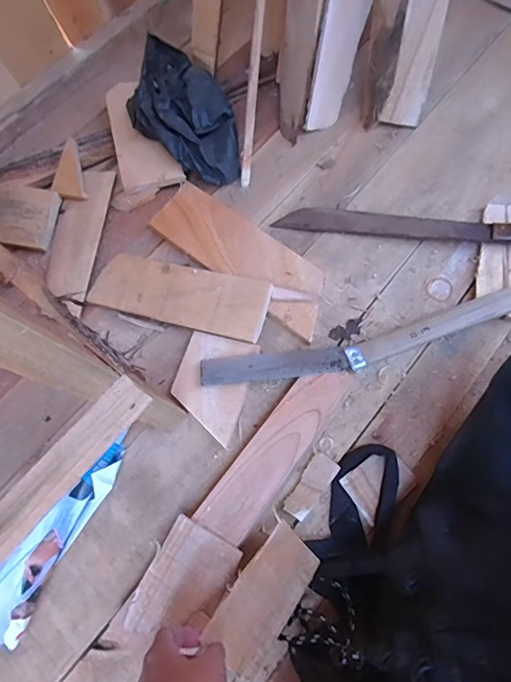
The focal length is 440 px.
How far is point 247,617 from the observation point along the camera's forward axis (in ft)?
1.434

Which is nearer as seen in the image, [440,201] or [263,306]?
[263,306]

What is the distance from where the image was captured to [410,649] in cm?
34.4

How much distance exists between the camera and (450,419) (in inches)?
21.67

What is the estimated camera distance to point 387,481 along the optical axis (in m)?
0.516

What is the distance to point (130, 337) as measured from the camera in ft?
2.043

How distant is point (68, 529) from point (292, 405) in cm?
29.2

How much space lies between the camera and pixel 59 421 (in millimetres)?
593

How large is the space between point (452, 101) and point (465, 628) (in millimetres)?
739

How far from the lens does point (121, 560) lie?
51.7cm

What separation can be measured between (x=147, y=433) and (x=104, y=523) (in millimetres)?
115

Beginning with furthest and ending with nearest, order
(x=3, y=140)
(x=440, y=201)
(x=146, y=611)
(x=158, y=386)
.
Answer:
(x=3, y=140)
(x=440, y=201)
(x=158, y=386)
(x=146, y=611)

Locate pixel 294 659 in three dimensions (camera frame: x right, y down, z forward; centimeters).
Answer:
(3.9, 31.5, 43.7)

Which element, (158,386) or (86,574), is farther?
(158,386)

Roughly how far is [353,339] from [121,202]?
420 millimetres

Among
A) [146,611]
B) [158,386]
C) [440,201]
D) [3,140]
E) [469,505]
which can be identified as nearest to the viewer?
[469,505]

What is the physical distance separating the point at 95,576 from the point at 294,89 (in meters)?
0.733

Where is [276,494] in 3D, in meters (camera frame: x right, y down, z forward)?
(0.025, 0.179, 0.515)

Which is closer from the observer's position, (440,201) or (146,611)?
(146,611)

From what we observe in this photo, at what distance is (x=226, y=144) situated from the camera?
2.199ft

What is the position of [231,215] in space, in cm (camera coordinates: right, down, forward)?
(-3.6, -19.0, 66.7)

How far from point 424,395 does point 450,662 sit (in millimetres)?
297

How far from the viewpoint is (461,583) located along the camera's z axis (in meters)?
0.375
